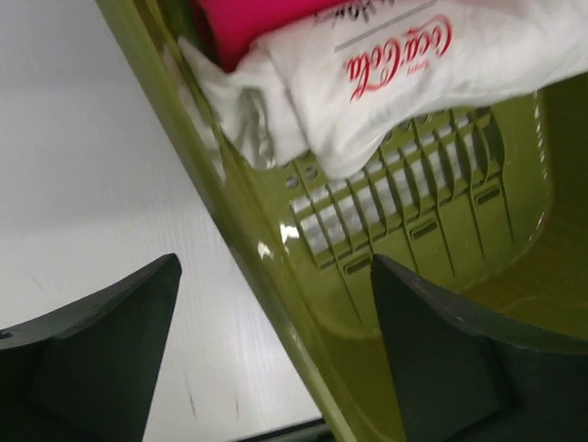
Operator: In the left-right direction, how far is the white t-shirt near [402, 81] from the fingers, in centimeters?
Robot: 6.4 centimeters to the right
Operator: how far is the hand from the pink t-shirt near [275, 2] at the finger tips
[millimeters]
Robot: approximately 118 millimeters
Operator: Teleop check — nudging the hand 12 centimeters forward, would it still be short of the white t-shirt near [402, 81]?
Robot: no
